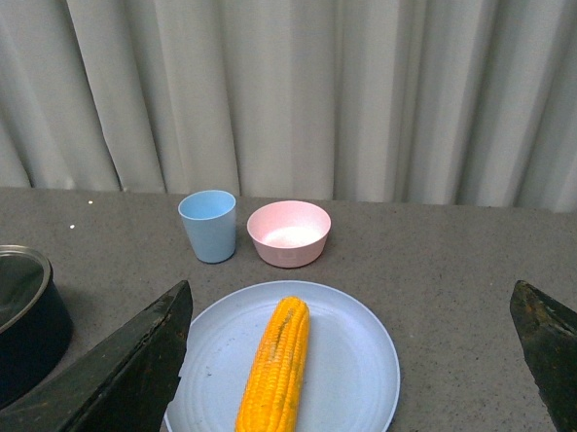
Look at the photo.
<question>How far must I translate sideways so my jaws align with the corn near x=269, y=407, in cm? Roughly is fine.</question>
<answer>Should be 4cm left.</answer>
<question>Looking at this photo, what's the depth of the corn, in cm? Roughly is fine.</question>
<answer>Its depth is about 31cm.</answer>
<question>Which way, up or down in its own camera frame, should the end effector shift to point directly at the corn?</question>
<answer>Needs to go down.</answer>
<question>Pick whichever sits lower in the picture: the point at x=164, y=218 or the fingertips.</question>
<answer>The fingertips are lower in the picture.</answer>
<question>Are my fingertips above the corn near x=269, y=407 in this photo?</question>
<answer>Yes.</answer>
